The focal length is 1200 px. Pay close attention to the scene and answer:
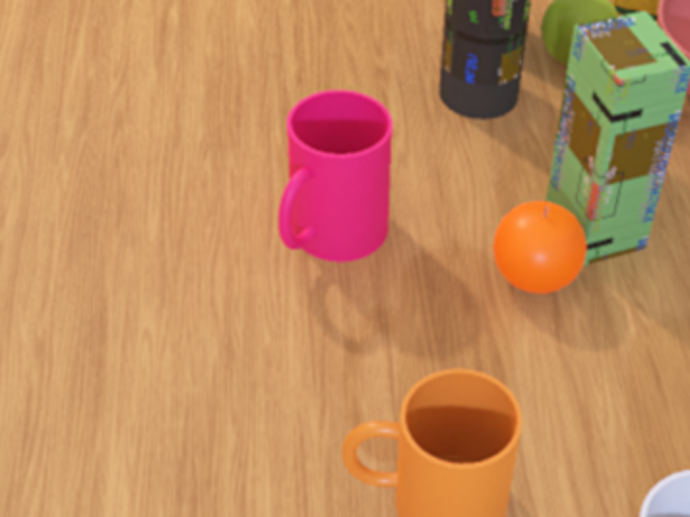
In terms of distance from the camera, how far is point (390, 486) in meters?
0.810

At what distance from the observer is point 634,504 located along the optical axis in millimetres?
821

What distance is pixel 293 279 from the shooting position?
970 millimetres

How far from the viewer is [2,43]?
117.8cm

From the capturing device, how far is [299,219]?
971 millimetres
